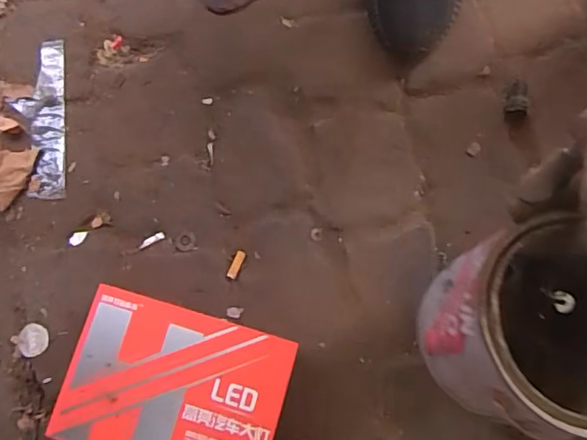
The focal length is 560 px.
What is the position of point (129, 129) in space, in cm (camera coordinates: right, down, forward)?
(-19.3, -10.6, 63.9)

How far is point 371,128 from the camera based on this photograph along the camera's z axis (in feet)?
2.181

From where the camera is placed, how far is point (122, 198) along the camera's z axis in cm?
62.4

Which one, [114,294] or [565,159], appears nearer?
[565,159]

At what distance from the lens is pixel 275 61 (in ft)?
2.233

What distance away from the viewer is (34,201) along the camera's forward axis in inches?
24.10

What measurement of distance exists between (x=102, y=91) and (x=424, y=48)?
379 millimetres

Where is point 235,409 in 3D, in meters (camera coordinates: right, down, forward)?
(-0.056, 0.179, 0.523)

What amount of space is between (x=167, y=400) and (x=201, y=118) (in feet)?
1.048

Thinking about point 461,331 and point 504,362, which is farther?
point 461,331

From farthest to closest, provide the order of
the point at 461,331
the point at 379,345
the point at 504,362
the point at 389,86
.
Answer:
the point at 389,86 > the point at 379,345 > the point at 461,331 > the point at 504,362

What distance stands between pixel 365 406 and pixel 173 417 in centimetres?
20.1

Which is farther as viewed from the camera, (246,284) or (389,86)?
(389,86)

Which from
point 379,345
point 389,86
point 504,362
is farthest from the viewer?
point 389,86

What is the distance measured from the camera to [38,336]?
0.574m

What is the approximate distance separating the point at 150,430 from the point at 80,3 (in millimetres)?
510

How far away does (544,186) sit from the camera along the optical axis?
16.83 inches

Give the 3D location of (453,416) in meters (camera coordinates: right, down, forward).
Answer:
(0.165, 0.204, 0.588)

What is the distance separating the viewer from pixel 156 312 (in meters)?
0.540

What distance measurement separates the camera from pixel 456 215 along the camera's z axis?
25.31 inches

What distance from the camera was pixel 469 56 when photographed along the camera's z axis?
686mm

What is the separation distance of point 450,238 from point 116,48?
0.456 meters

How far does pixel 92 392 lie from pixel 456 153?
0.471 m
